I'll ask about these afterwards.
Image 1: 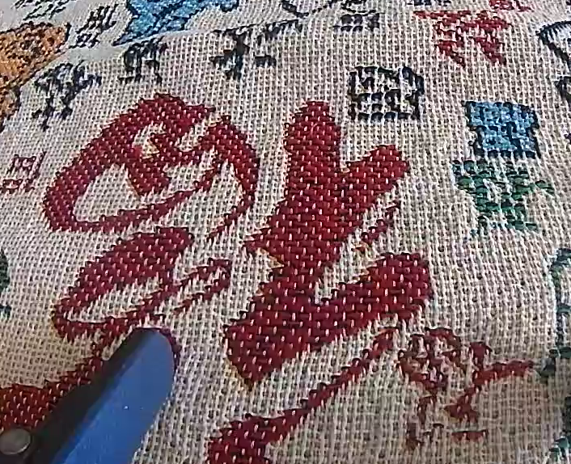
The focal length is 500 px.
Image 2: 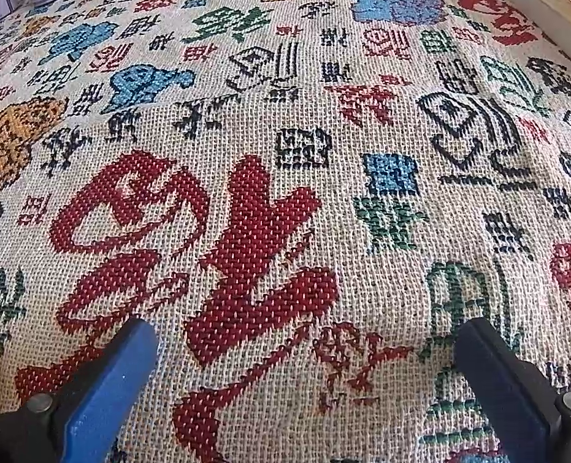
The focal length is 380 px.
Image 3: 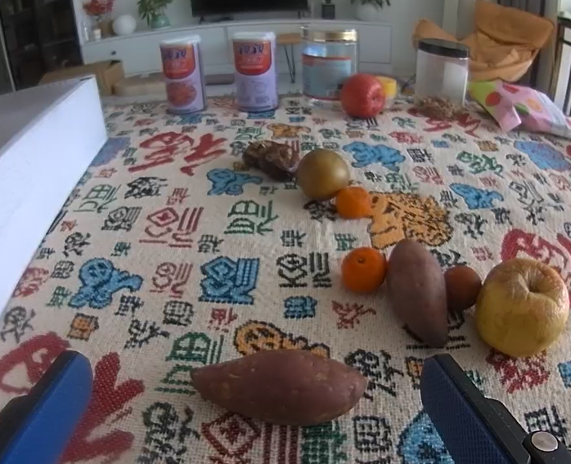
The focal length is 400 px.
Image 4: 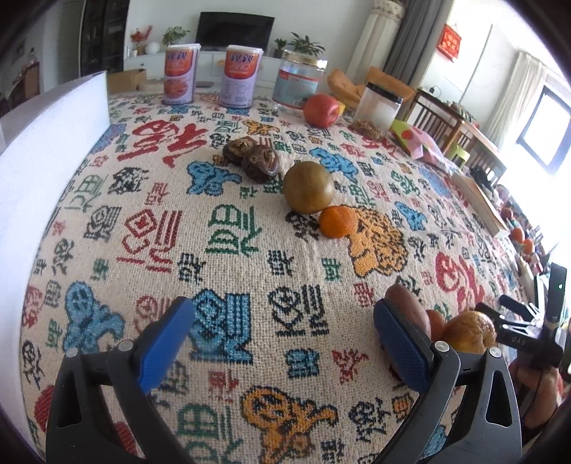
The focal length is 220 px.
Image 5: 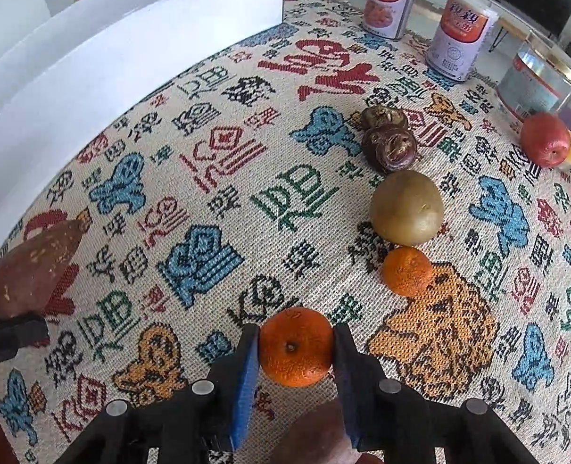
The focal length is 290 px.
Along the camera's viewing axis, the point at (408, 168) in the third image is 42.8 centimetres out.
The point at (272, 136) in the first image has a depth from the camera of 15.1 centimetres.
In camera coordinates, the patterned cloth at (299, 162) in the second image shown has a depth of 15.6 centimetres.
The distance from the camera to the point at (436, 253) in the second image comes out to 12.7 centimetres.
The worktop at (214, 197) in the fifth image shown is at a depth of 20.3 centimetres.
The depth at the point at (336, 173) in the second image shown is 15.1 centimetres.
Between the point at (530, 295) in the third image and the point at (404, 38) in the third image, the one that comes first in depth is the point at (530, 295) in the third image.
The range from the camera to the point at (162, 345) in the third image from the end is 23.8 centimetres.
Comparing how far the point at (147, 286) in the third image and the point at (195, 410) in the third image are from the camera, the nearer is the point at (195, 410) in the third image.
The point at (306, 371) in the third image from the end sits 18.2 centimetres from the camera.
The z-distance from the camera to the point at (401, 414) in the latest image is 5.8 centimetres.
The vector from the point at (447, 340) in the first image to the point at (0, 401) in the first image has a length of 12.1 centimetres.
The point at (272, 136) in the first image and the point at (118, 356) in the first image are 8.2 centimetres apart.
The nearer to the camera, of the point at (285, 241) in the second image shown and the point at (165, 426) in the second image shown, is the point at (165, 426) in the second image shown.
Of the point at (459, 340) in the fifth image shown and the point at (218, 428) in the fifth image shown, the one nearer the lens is the point at (218, 428) in the fifth image shown.
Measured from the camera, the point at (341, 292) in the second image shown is 12.2 centimetres away.
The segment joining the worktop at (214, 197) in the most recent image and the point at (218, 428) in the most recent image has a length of 16.6 centimetres.
